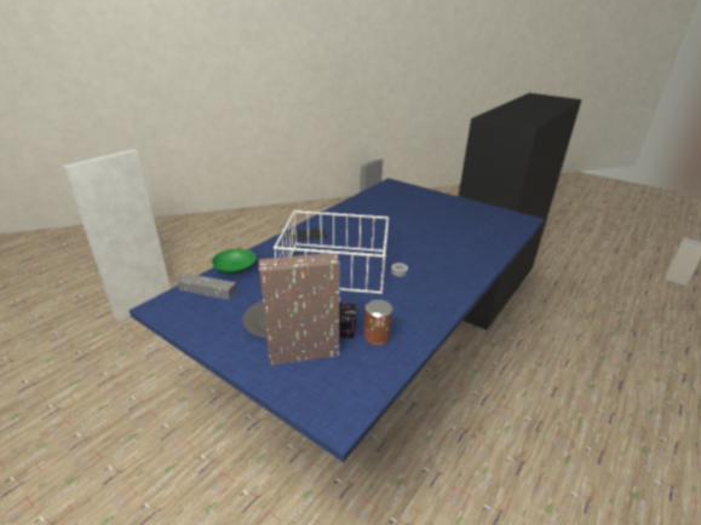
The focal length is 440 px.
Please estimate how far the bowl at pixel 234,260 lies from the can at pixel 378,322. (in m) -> 0.66
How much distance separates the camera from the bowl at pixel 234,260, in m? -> 1.58
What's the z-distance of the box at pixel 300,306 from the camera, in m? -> 1.06
